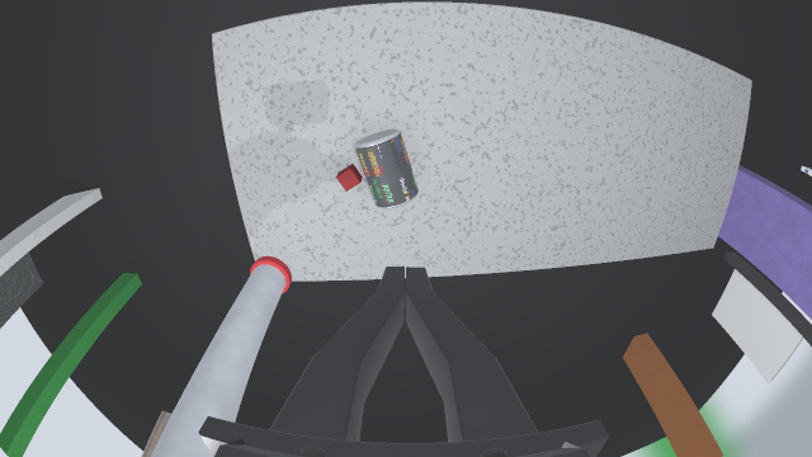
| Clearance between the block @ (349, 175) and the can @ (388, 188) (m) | 0.013 meters |
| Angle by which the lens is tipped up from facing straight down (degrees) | 28° |
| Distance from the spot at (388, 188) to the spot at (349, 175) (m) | 0.079 meters |
